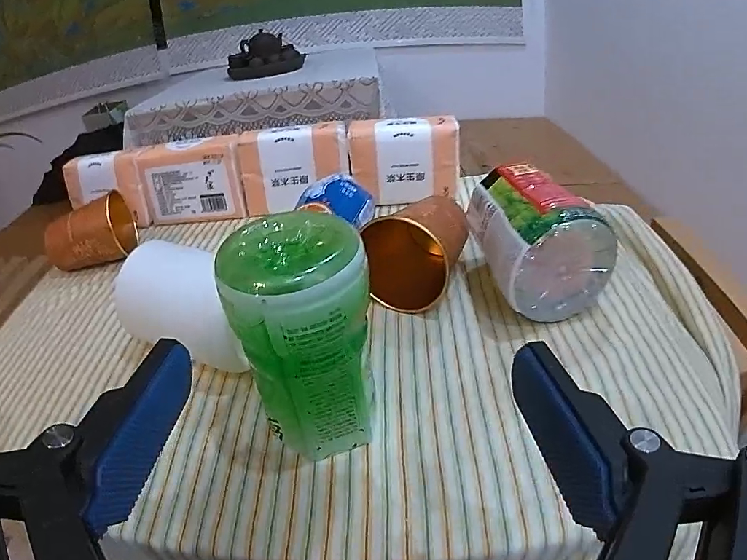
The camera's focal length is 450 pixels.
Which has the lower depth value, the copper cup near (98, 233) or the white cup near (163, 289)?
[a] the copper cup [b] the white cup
[b] the white cup
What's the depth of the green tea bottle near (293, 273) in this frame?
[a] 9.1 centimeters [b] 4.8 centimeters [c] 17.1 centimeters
[c] 17.1 centimeters
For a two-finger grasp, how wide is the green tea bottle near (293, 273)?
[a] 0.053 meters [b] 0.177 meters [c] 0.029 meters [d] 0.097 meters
[a] 0.053 meters
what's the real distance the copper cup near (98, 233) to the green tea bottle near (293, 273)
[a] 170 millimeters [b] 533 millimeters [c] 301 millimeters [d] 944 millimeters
[c] 301 millimeters
